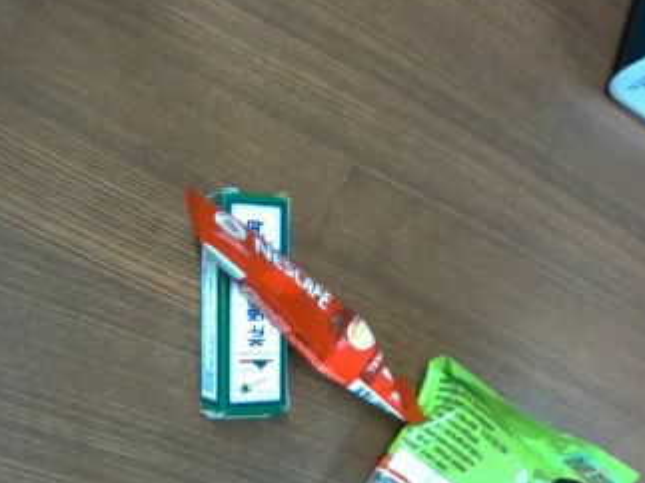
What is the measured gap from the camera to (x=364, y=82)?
345 mm

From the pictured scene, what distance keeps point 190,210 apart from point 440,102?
0.163 m

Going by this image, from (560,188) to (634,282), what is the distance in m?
0.078

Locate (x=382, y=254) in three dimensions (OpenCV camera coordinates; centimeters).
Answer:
(2.9, 0.7, 33.9)

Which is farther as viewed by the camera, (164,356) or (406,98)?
(406,98)

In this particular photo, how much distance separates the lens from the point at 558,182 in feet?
1.314

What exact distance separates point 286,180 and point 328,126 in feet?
0.121

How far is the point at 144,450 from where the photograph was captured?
0.890ft

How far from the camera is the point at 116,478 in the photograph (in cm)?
26.4

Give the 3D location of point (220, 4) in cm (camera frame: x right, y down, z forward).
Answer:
(-4.9, -11.2, 31.1)

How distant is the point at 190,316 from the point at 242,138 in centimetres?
8.8

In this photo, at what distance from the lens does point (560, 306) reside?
39.2 centimetres

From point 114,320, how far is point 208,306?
0.042m

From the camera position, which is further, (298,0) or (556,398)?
(556,398)

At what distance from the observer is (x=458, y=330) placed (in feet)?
1.171

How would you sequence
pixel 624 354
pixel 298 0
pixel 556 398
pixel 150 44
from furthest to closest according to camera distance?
pixel 624 354
pixel 556 398
pixel 298 0
pixel 150 44

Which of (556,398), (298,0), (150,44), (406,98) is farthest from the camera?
(556,398)

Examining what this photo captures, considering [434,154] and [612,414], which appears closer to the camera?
[434,154]

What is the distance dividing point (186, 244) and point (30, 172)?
0.074m

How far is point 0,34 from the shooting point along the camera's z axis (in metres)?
0.261

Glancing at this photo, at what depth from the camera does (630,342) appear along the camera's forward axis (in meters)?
0.416

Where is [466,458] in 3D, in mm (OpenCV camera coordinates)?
(68, 105, 322)

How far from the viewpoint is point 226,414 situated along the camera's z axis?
0.263 metres
